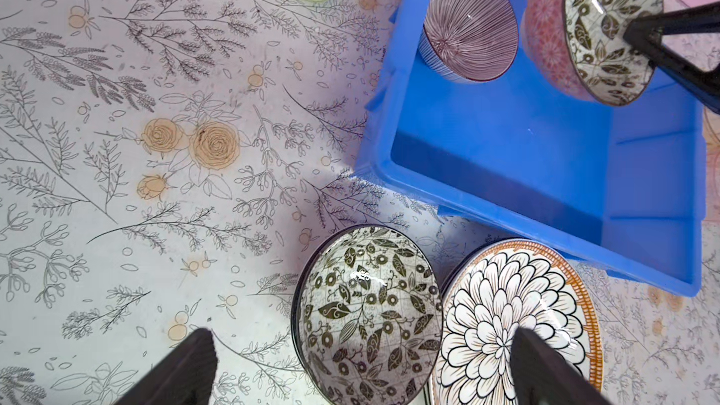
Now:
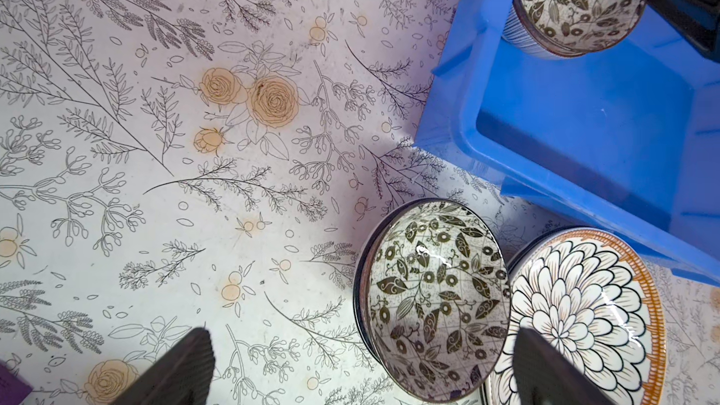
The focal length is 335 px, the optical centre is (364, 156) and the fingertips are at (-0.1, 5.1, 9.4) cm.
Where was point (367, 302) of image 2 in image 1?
[306, 328]
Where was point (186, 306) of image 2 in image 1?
[131, 350]
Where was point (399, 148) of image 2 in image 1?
[339, 179]
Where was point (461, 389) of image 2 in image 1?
[396, 403]
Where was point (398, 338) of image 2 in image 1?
[341, 361]
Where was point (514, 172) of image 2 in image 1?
[431, 195]
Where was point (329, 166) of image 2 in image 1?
[272, 201]
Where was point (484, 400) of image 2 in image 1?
out of view
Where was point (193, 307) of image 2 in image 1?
[139, 351]
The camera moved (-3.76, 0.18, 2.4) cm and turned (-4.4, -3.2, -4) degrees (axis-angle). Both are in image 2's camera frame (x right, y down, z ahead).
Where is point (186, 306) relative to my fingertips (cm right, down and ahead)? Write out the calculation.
Match in image 1: (131, 350)
Lens distortion: small
Without the rotation = (131, 350) rotated by (4.4, 3.2, 4) degrees = (155, 296)
Parallax in x = 155 - 186 = -31 px
Pixels from centre = 155 - 364 = -209 px
Depth = (focal length * move right - pixels from centre * move ahead) / parallax = (335 * (-3.76) - (-209) * 2.4) / (-31) = (-1259.6 - (-501.6)) / (-31) = -758 / (-31) = 24.5 cm
Right of the camera ≈ -13.0 cm
Down from the camera ≈ 10.2 cm
From the fingertips = (right, down, depth) - fingertips = (-13.0, 10.2, 24.5) - (-0.1, 5.1, 9.4) = (-12.9, 5.1, 15.1) cm
Between the fingers? no
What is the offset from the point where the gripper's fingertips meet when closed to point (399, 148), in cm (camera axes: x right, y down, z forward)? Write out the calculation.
Match in image 1: (339, 179)
Lens distortion: small
Without the rotation = (339, 179) rotated by (4.4, 3.2, 4) degrees = (357, 152)
Parallax in x = 357 - 399 = -42 px
Pixels from centre = 357 - 364 = -7 px
Depth = (focal length * move right - pixels from centre * move ahead) / parallax = (335 * (-3.76) - (-7) * 2.4) / (-42) = (-1259.6 - (-16.8)) / (-42) = -1242.8 / (-42) = 29.6 cm
Right of the camera = (x - centre x) * depth / focal length = (399 - 364) * 29.6 / 335 = 3.1 cm
Down from the camera = (y - centre y) * depth / focal length = (148 - 156) * 29.6 / 335 = -0.7 cm
From the fingertips = (right, down, depth) - fingertips = (3.1, -0.7, 29.6) - (-0.1, 5.1, 9.4) = (3.2, -5.8, 20.2) cm
Between the fingers? no
